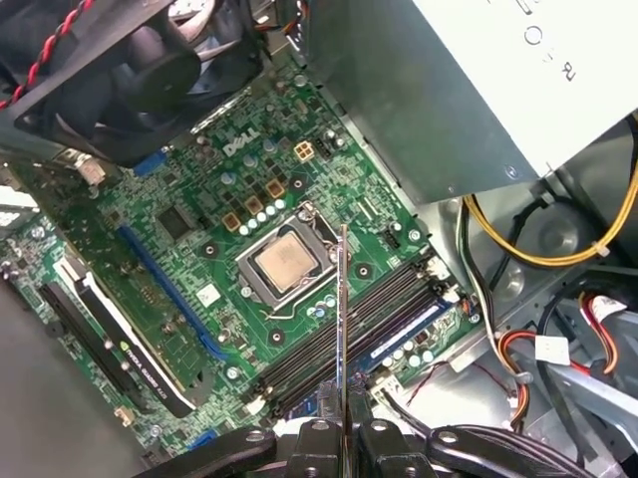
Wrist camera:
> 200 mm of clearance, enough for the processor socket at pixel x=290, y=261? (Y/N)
Y
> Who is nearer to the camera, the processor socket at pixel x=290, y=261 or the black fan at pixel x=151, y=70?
black fan
